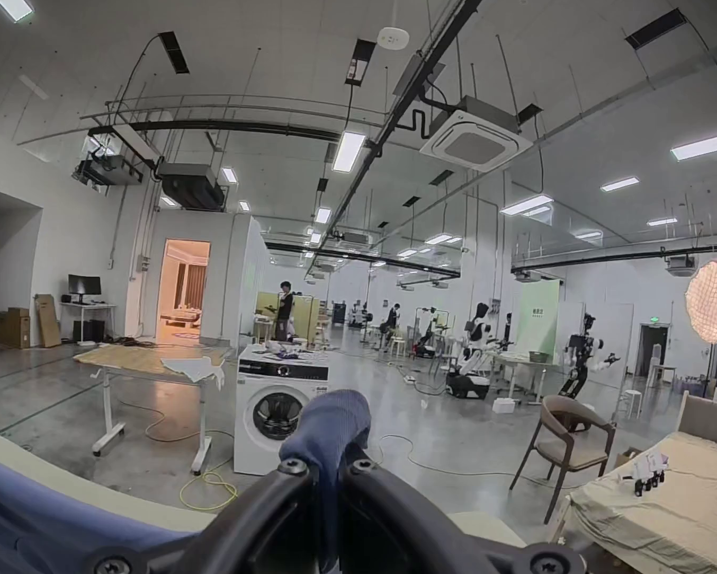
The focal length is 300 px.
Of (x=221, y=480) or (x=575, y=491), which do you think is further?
(x=221, y=480)

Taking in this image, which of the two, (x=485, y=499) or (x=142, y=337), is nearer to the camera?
(x=485, y=499)

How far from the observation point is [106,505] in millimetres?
492

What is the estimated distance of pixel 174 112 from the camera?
5.148 meters

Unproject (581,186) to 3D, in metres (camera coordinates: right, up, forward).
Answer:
(5.830, 2.741, 6.286)

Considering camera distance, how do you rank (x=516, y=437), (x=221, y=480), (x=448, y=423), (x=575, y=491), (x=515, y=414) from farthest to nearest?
1. (x=515, y=414)
2. (x=448, y=423)
3. (x=516, y=437)
4. (x=221, y=480)
5. (x=575, y=491)

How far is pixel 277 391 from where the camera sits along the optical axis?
69.85 inches

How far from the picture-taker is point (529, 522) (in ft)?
4.410

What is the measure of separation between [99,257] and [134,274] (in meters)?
0.915

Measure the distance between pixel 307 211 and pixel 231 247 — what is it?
3.514 m

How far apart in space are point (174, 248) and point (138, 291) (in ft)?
4.387

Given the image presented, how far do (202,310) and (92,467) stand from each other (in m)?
5.380

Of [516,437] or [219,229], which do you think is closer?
[516,437]

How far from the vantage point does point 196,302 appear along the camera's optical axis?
20.716 feet

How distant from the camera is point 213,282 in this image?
625.6cm

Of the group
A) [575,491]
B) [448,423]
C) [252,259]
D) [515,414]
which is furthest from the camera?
[252,259]

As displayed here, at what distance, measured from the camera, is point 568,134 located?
356.2 cm

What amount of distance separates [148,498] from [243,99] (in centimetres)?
646.4

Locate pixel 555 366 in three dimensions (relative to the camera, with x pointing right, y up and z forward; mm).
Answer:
(3294, -1222, 4200)

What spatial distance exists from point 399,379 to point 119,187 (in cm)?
725.6

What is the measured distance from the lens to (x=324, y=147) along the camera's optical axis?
724.4 cm

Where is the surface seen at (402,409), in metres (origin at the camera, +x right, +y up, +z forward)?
(0.593, -1.599, 3.704)

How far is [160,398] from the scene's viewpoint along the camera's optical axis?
8.865 ft
